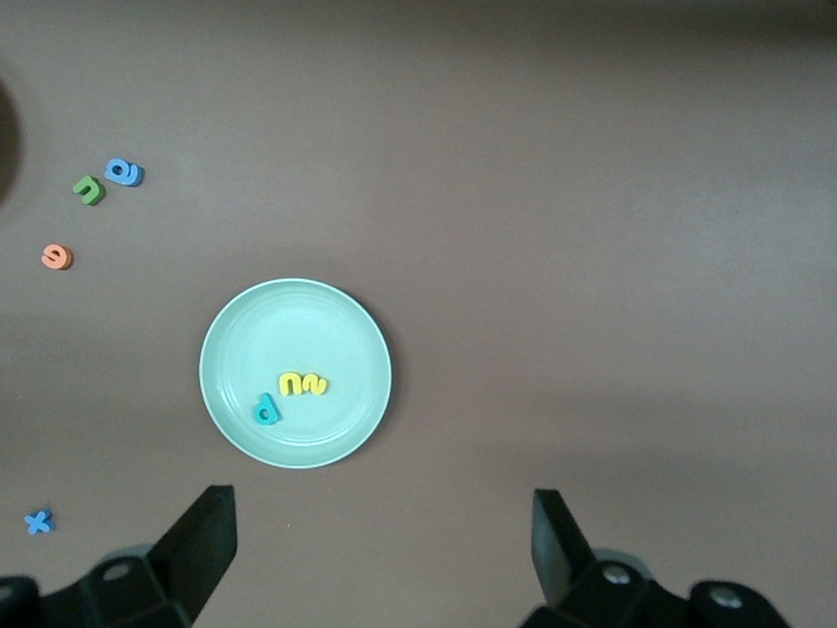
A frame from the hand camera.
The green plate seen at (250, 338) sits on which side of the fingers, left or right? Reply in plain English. Left.
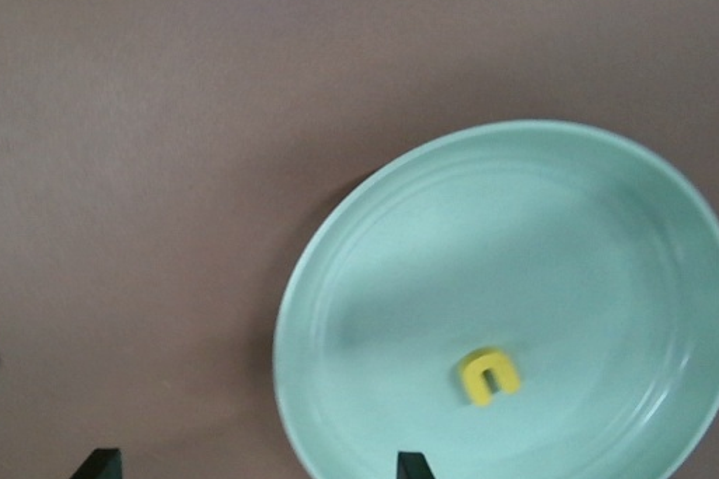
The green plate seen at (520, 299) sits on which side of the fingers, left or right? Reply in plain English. Right.
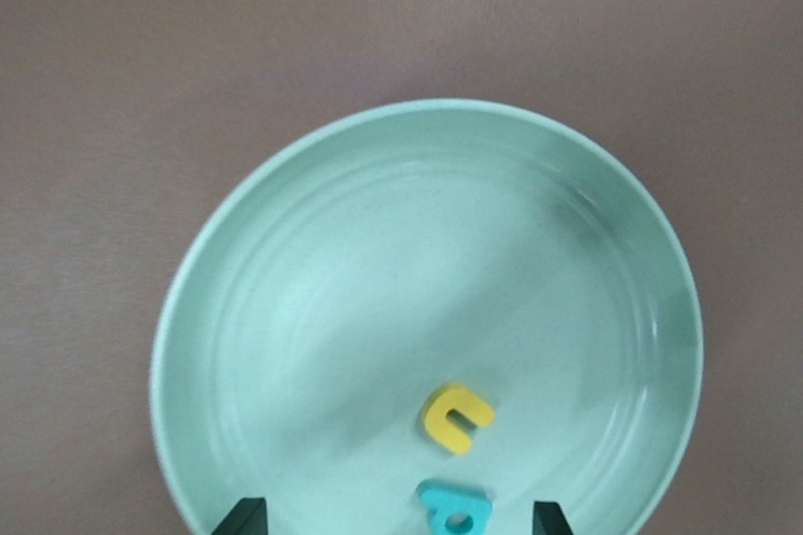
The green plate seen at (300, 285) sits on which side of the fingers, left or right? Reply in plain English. Left.
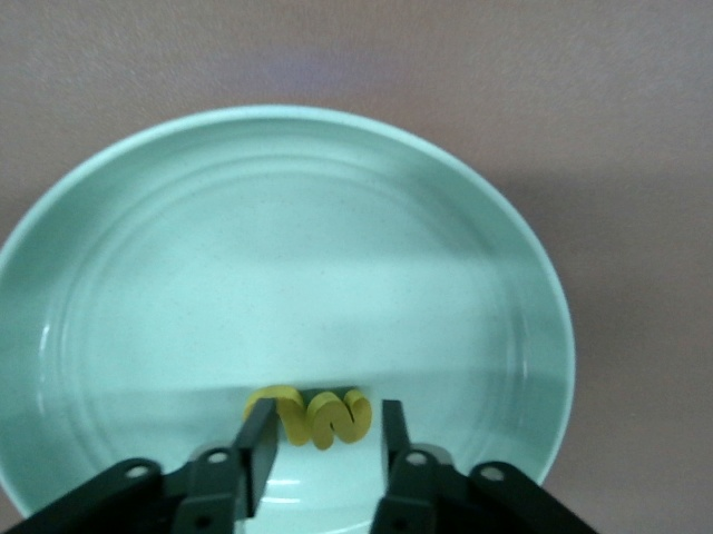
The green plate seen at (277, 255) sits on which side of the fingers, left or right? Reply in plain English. Left.
